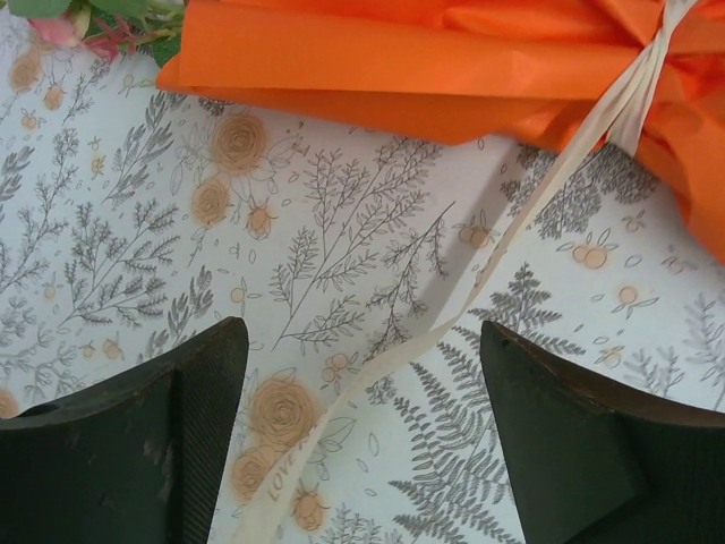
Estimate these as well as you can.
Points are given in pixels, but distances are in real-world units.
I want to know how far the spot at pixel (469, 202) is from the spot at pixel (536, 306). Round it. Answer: About 3 inches.
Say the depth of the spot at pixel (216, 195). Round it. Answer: About 11 inches.
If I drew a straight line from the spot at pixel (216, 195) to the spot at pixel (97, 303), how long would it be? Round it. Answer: About 4 inches.
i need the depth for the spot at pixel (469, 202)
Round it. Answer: About 10 inches.
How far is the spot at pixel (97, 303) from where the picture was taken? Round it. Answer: About 12 inches.
